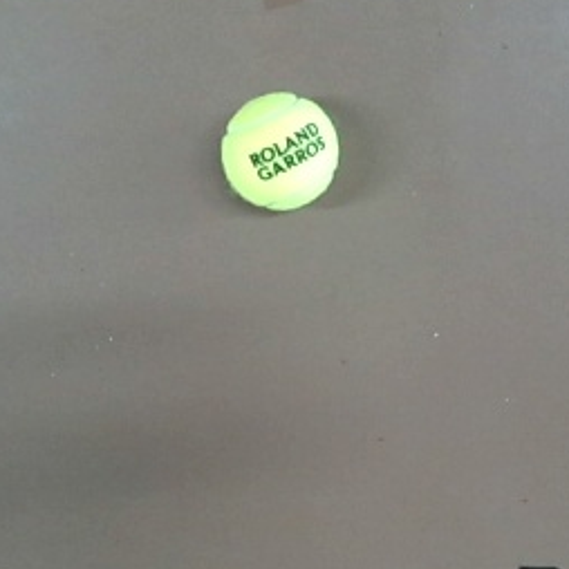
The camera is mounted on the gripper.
The tennis ball width? I need it in cm.
=> 6.5 cm
Please report the distance between the lens and the tennis ball. I need it in cm.
=> 48.3 cm
